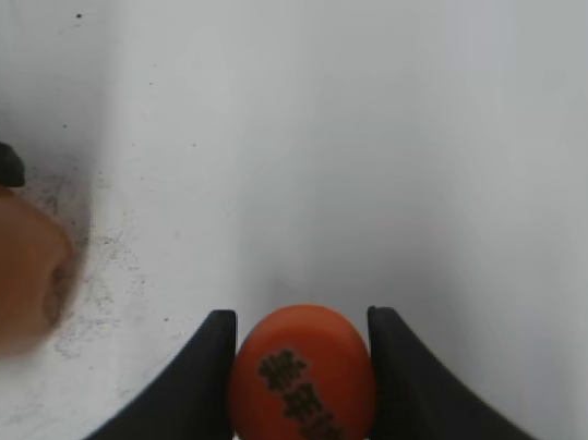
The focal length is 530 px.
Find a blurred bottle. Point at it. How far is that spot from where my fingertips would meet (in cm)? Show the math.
Where the fingertips would meet: at (304, 353), depth ≈ 12.1 cm
Blurred bottle: at (1, 273), depth ≈ 14.4 cm
Ahead = object depth − fingertip depth = 14.4 − 12.1 = 2.3 cm
Right of the fingertips ≈ -8.1 cm
Down from the fingertips ≈ -1.7 cm
Distance = √(ahead² + right² + down²) = √(2.3² + (-8.1)² + (-1.7)²) = 8.6 cm
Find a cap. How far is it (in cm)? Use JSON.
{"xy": [303, 386], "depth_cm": 9.8}
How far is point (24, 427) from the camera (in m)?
0.171
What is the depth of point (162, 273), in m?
0.180
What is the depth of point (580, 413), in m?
0.166
